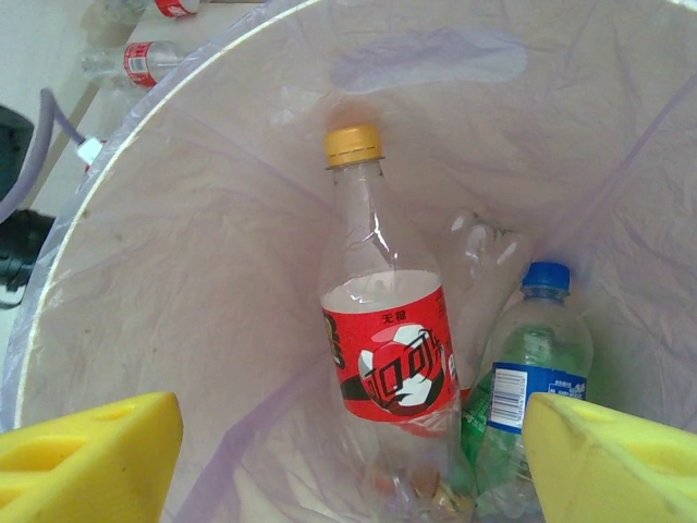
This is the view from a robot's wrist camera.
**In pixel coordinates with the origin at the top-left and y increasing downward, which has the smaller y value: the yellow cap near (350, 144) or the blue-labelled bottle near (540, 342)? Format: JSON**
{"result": "the yellow cap"}

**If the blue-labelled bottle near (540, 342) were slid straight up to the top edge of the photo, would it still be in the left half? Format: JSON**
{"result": "no"}

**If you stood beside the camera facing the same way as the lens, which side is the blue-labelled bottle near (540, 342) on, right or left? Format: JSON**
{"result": "right"}

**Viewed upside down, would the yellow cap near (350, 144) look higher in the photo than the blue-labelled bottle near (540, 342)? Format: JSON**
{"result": "no"}

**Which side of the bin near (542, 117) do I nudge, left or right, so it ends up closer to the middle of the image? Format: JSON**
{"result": "right"}

